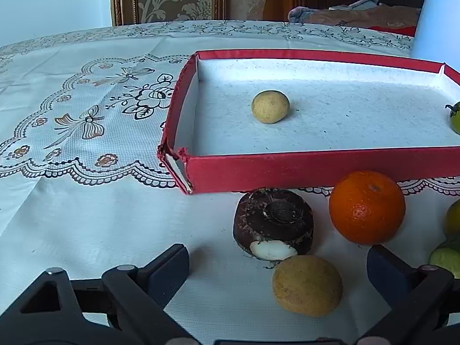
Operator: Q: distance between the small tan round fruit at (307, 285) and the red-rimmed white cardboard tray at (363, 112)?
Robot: 8.5 in
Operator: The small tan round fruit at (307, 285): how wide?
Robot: 1.3 in
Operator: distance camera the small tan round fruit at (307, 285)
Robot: 5.2 in
